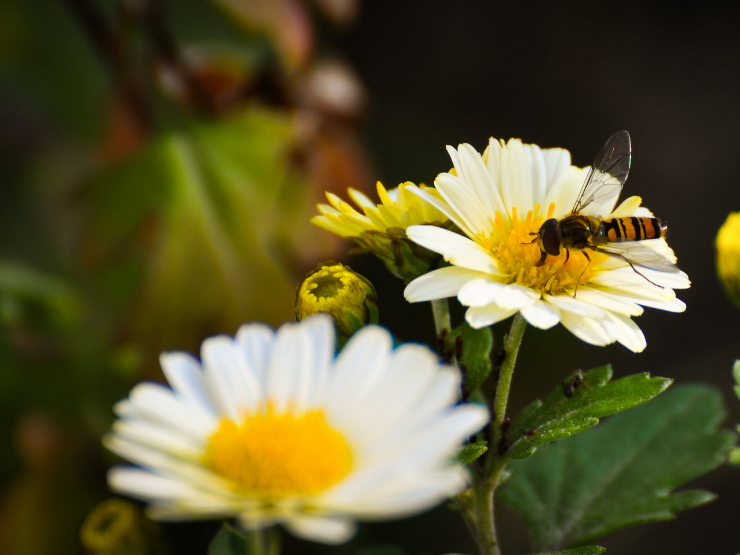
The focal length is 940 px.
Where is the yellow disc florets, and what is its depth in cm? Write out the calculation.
Location: (280, 455)
Edges: (206, 453), (350, 456)
Span in the image = √((350 − 206)² + (456 − 453)²) = 144 px
True span ≈ 1.2 cm
Depth = focal length × true span / span in the image = 940 × 1.2 / 144 = 7.8 cm
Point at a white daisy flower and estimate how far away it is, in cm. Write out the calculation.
Location: (296, 431)
Edges: (104, 440), (484, 423)
Span in the image = √((484 − 104)² + (440 − 423)²) = 380 px
True span ≈ 3.0 cm
Depth = focal length × true span / span in the image = 940 × 3.0 / 380 = 7.4 cm
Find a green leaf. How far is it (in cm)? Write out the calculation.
Location: (579, 407)
Edges: (509, 439), (670, 379)
Span in the image = √((670 − 509)² + (439 − 379)²) = 172 px
True span ≈ 1.6 cm
Depth = focal length × true span / span in the image = 940 × 1.6 / 172 = 8.7 cm
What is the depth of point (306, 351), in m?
0.077
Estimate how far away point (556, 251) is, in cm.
9.5
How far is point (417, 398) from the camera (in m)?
0.073
